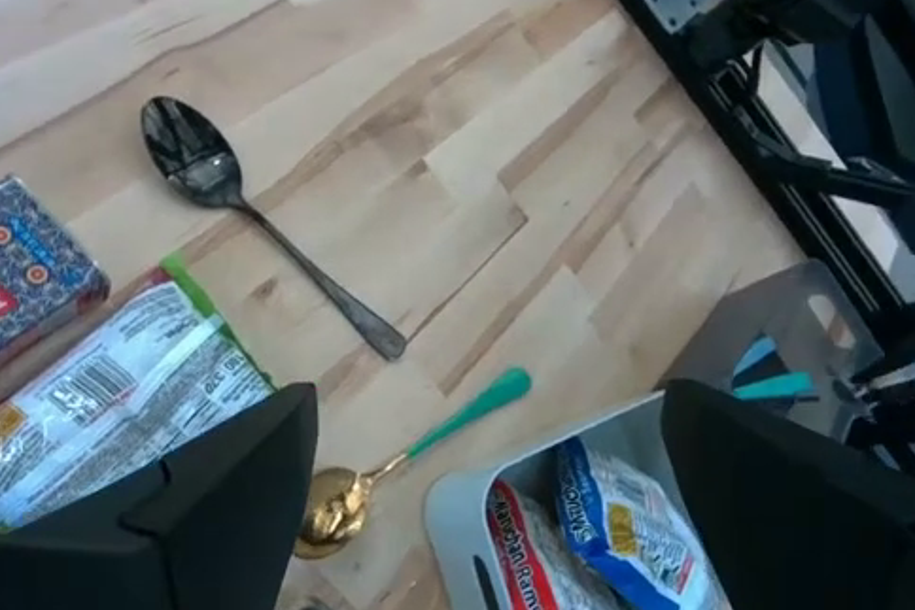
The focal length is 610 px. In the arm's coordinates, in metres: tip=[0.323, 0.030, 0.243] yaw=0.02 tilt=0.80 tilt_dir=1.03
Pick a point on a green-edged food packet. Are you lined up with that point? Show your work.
Green-edged food packet: at (159, 376)
Spot straight below the gripper: (227, 462)
Error right in the picture ≈ -0.041 m
Error up in the picture ≈ 0.037 m
Picture right, in the arm's axes = (cos(yaw), sin(yaw)) = (cos(0.02), sin(0.02)) = (1.000, 0.020)
Picture up, in the arm's axes = (-sin(yaw), cos(yaw)) = (-0.020, 1.000)
Move = error right × picture right + error up × picture up = -0.041 × (1.000, 0.020) + 0.037 × (-0.020, 1.000) = (-0.042, 0.036) m
Target = tip + move = (0.323, 0.030) + (-0.042, 0.036) = (0.281, 0.066) m
Length of the move = √((-0.042)² + 0.036²) = 0.055 m
Lined up (within 0.02 m)? 0.055 ≥ 0.02, so no
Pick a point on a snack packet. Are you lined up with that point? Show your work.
Snack packet: at (630, 537)
Spot straight below the gripper: (227, 462)
Error right in the picture ≈ 0.195 m
Error up in the picture ≈ -0.038 m
Picture right, in the arm's axes = (cos(yaw), sin(yaw)) = (cos(0.02), sin(0.02)) = (1.000, 0.020)
Picture up, in the arm's axes = (-sin(yaw), cos(yaw)) = (-0.020, 1.000)
Move = error right × picture right + error up × picture up = 0.195 × (1.000, 0.020) + (-0.038) × (-0.020, 1.000) = (0.196, -0.034) m
Target = tip + move = (0.323, 0.030) + (0.196, -0.034) = (0.519, -0.004) m
Length of the move = √(0.196² + (-0.034)²) = 0.199 m
Lined up (within 0.02 m)? 0.199 ≥ 0.02, so no
